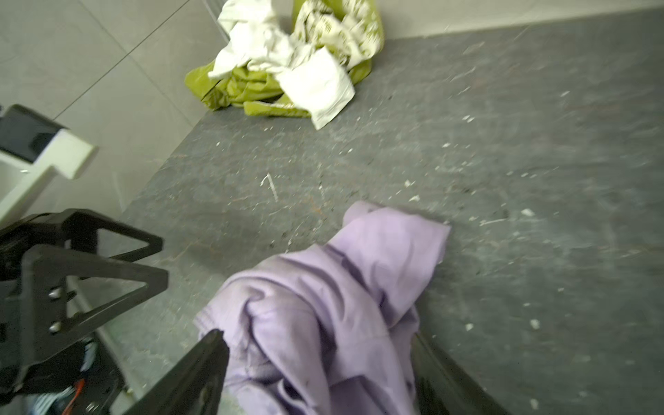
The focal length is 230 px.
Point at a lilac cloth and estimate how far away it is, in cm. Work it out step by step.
Location: (316, 319)
Edge pixels: (218, 290), (416, 330)
Apparent size = √((416 - 218)² + (330 - 290)²) = 202 px
Actual size ≈ 17.9 cm
Distance = focal length × actual size / apparent size = 230 × 17.9 / 202 = 20.4 cm
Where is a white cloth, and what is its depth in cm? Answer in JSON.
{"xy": [312, 78], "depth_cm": 39.3}
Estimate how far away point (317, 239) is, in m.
0.317
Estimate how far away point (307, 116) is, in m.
0.452
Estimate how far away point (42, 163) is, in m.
0.164
